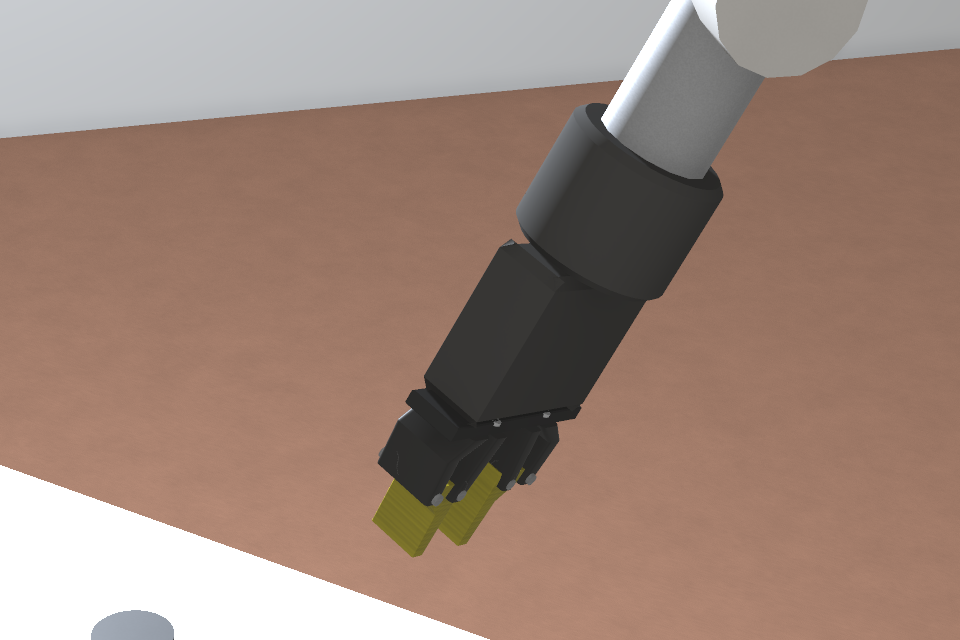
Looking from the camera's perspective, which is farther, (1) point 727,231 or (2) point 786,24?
(1) point 727,231

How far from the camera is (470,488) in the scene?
0.870 meters

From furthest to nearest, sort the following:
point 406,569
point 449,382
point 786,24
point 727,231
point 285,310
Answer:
point 727,231
point 285,310
point 406,569
point 449,382
point 786,24

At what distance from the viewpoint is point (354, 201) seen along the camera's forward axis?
3.916 m

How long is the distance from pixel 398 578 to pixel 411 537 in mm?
2139

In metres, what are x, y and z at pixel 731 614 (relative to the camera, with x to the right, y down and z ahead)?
(0.312, 0.365, 2.932)

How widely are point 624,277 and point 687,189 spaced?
0.121 feet

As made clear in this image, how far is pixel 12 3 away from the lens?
3973mm

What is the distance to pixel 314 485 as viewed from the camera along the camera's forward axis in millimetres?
3152

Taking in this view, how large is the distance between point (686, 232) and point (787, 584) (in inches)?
88.51

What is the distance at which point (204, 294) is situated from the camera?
3611 millimetres

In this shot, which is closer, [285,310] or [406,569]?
[406,569]

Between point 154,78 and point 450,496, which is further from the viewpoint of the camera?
point 154,78

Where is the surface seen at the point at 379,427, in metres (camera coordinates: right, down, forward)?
(-0.140, 0.149, 3.289)

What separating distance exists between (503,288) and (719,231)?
3.098 meters

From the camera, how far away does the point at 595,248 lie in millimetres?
793

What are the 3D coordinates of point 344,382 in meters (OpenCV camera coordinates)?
(-0.194, 0.090, 3.394)

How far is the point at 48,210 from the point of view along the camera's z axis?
3.842m

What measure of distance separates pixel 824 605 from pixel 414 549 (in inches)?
85.60

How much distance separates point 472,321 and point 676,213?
79 mm

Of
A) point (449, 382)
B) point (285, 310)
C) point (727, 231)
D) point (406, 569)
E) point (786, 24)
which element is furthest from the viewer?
point (727, 231)

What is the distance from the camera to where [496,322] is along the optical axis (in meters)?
0.803

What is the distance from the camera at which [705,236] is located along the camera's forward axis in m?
3.854
